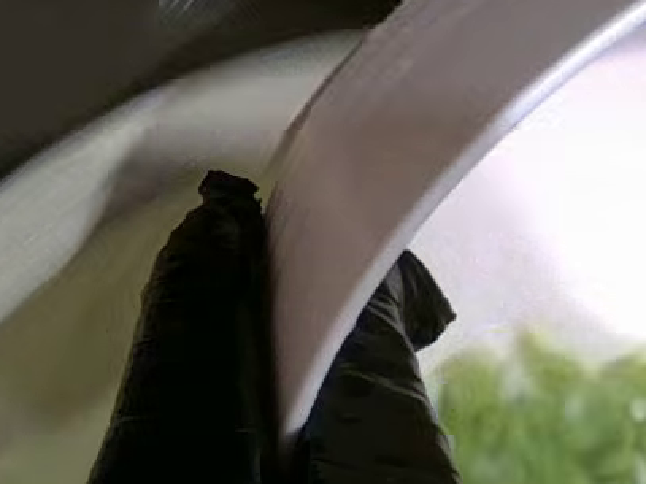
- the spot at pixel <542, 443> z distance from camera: 7 in
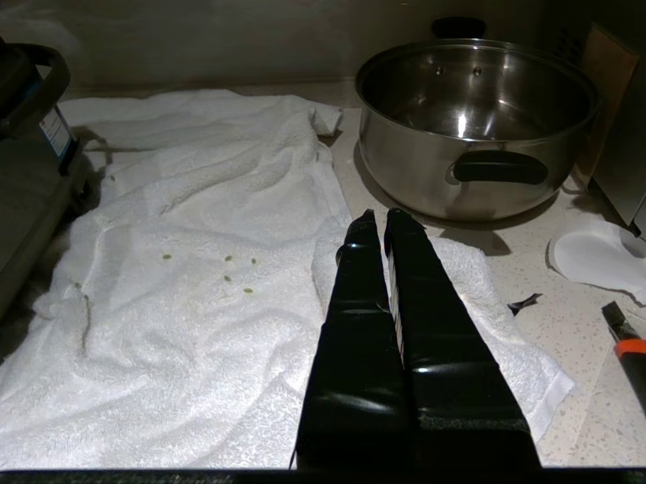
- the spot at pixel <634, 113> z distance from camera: 14 in
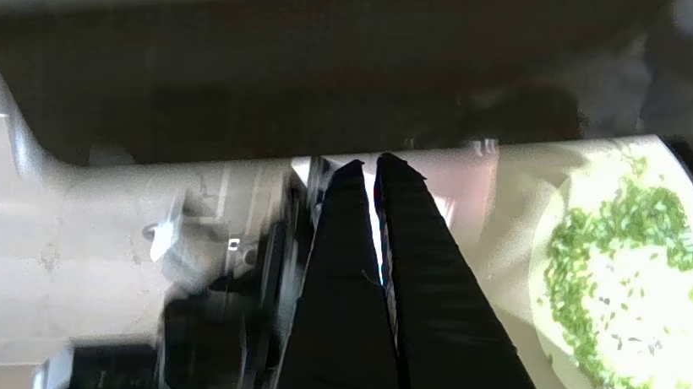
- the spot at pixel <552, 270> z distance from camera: 18 in
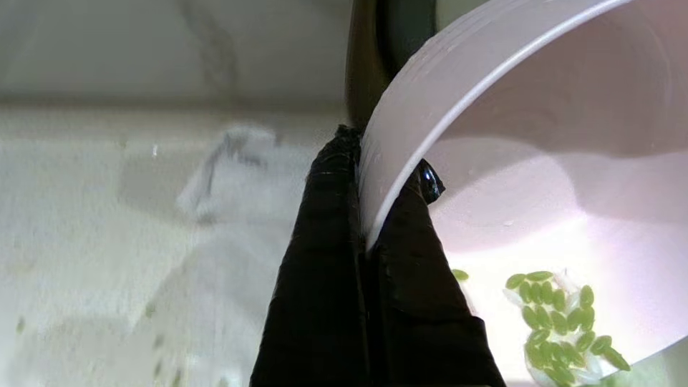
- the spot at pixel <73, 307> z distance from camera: 14 in
